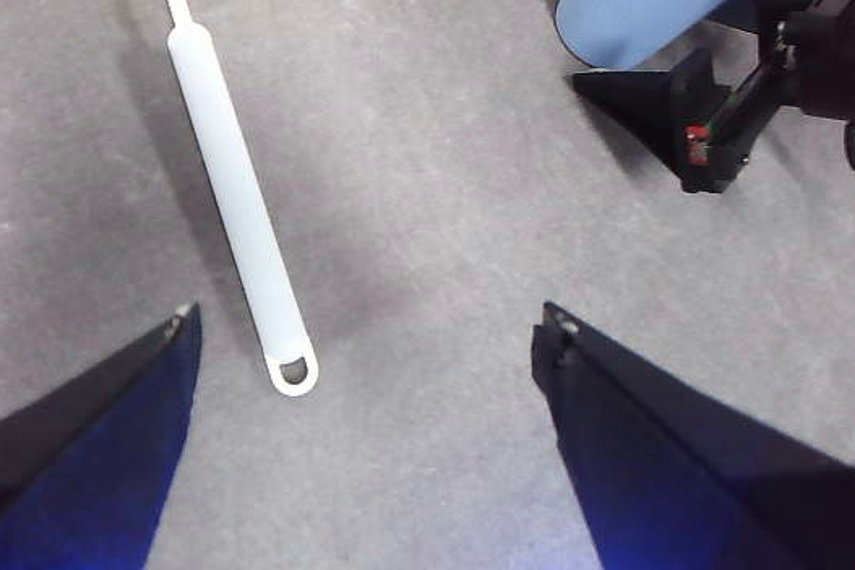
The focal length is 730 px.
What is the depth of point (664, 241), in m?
0.362
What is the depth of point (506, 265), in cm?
33.9
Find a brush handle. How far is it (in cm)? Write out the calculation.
Position in the image: (190, 46)
Edge pixels: (181, 23), (301, 393)
Apparent size = sqrt((301 - 181)**2 + (393 - 23)**2) = 389 px
Physical size ~ 16.8 cm
Depth = focal length * physical size / apparent size = 730 * 16.8 / 389 = 31.5 cm
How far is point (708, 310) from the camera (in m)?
0.350
